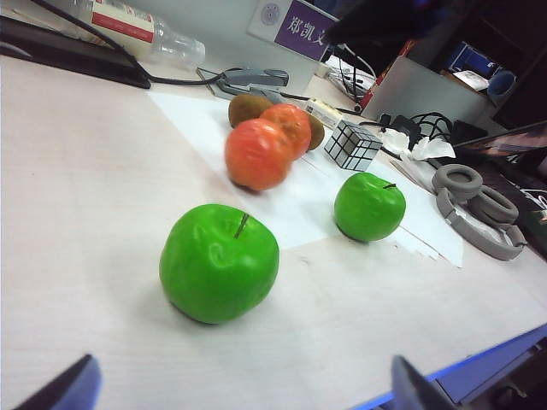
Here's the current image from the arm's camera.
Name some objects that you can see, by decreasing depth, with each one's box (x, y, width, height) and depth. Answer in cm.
white tissue: [379, 129, 77, 32], 86.0 cm
purple name card: [274, 0, 61, 61], 73.0 cm
gray headphones: [432, 164, 94, 97], 71.6 cm
gray stapler: [209, 69, 80, 34], 67.4 cm
rubik's cube: [324, 120, 58, 51], 61.7 cm
brown kiwi: [308, 113, 17, 38], 58.2 cm
clear plastic bottle: [51, 0, 154, 68], 54.9 cm
brown kiwi: [228, 94, 46, 34], 53.6 cm
red tomato: [260, 103, 51, 57], 48.4 cm
white paper sheet: [148, 91, 314, 175], 45.5 cm
green apple: [334, 173, 72, 69], 43.1 cm
red tomato: [225, 119, 67, 71], 39.4 cm
green apple: [160, 204, 119, 120], 23.9 cm

